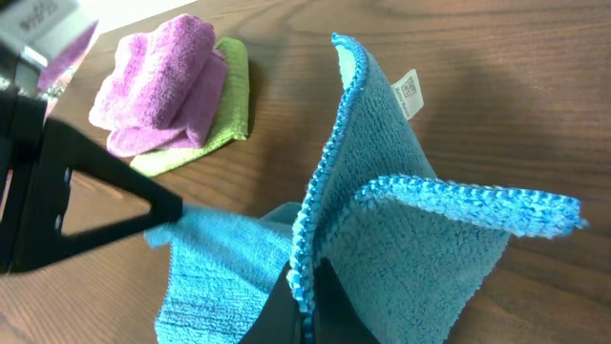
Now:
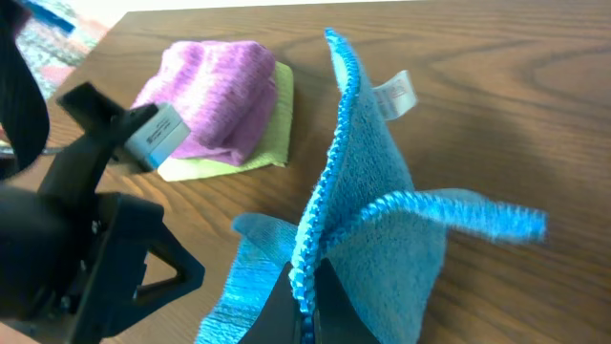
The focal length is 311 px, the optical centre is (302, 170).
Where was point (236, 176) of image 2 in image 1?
[202, 160]
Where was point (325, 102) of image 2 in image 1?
[279, 68]
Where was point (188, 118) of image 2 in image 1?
[132, 104]
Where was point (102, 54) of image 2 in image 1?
[81, 79]
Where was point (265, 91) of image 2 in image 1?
[210, 64]
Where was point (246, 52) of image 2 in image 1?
[178, 25]
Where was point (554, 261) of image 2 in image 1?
[526, 168]
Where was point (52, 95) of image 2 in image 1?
hidden
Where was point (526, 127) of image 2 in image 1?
[482, 38]
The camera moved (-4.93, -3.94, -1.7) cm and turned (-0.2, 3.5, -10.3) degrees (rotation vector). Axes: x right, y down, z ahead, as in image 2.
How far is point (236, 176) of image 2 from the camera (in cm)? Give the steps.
Match in image 1: (202, 160)
Lens distortion: small
Corrected for the turn = (202, 160) rotated by (0.2, -3.5, 10.3) degrees = (184, 139)
Parallax in x = 184 − 236 = -52 px
Pixels from centre = 184 − 302 = -118 px
Depth = (focal length × move right − pixels from centre × move ahead) / parallax = (311 × (-4.93) − (-118) × (-1.7)) / (-52) = (-1533.23 − 200.6) / (-52) = -1733.83 / (-52) = 33.3 cm
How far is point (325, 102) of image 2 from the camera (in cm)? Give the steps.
Match in image 1: (279, 68)
Lens distortion: small
Corrected for the turn = (279, 68) rotated by (0.2, -3.5, 10.3) degrees = (279, 62)
Parallax in x = 279 − 325 = -46 px
Pixels from centre = 279 − 302 = -23 px
Depth = (focal length × move right − pixels from centre × move ahead) / parallax = (311 × (-4.93) − (-23) × (-1.7)) / (-46) = (-1533.23 − 39.1) / (-46) = -1572.33 / (-46) = 34.2 cm
